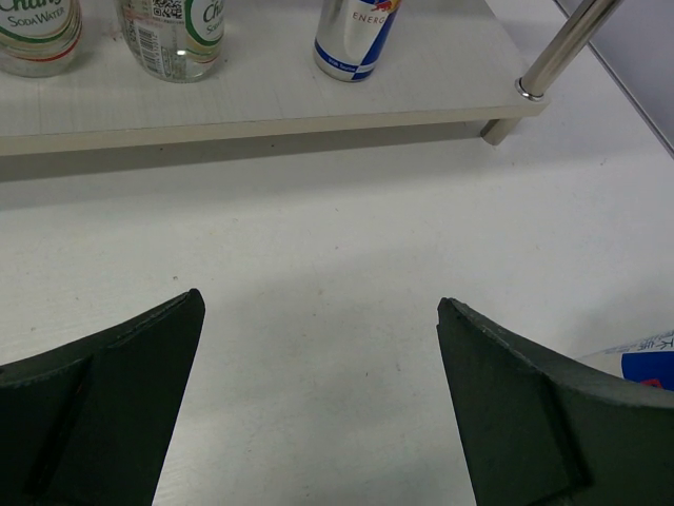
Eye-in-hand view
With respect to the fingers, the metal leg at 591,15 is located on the right.
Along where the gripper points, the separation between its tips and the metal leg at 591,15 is 0.27 m.
